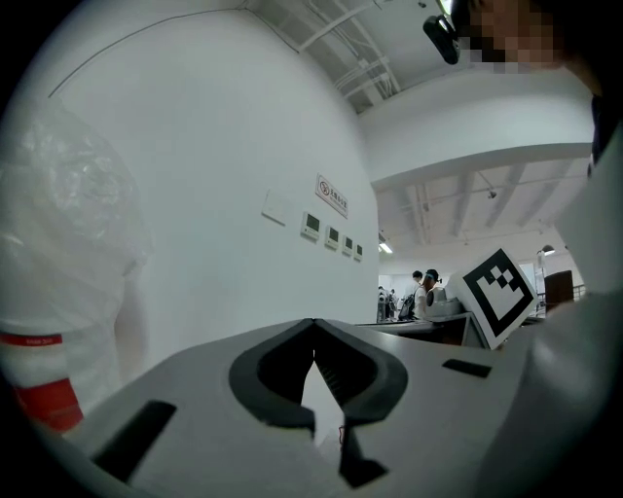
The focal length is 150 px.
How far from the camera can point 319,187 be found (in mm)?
622

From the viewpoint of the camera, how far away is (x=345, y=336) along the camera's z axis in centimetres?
7.9

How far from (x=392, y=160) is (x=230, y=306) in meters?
1.565

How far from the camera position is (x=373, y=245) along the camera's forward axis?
1.051 m

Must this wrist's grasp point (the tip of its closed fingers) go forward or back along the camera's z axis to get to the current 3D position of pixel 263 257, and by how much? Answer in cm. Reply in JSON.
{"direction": "forward", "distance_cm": 27.3}

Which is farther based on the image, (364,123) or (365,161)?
(364,123)

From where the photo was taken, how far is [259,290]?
362 mm

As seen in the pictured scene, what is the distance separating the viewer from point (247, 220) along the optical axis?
1.182 ft

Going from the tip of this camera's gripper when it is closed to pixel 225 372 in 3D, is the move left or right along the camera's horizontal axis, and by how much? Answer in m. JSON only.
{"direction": "left", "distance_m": 0.044}

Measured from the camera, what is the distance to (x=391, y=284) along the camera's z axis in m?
5.599

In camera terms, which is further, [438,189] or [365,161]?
[438,189]

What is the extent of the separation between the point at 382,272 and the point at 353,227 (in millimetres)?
5507

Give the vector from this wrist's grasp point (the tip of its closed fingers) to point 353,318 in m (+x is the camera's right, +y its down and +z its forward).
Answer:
(0.198, 0.321, 0.605)

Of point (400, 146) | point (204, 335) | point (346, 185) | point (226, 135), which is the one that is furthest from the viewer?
point (400, 146)

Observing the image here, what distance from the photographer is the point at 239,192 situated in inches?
13.71

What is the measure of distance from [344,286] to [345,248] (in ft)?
0.609

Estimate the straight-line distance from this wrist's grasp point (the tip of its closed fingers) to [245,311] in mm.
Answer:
296

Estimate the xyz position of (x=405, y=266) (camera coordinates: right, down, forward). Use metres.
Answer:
(3.601, 0.784, 5.282)

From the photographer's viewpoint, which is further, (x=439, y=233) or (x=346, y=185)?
(x=439, y=233)

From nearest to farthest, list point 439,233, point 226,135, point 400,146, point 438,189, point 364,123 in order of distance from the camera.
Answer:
point 226,135 → point 400,146 → point 364,123 → point 438,189 → point 439,233

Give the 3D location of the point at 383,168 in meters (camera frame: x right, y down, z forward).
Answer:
(0.631, -0.726, 1.194)

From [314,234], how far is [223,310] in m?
0.389

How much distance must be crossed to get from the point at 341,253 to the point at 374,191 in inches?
36.75

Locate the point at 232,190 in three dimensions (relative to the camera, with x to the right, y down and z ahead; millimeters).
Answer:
(-209, -146, 332)

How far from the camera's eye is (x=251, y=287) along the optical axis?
34.7cm

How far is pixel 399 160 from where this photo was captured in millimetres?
1105

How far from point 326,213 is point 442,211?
422.7 cm
